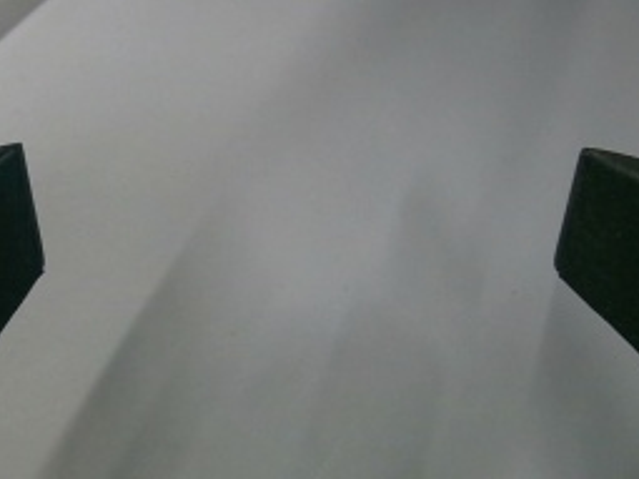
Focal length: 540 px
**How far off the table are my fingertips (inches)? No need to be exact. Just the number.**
1

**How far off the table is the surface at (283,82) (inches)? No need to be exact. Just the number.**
0

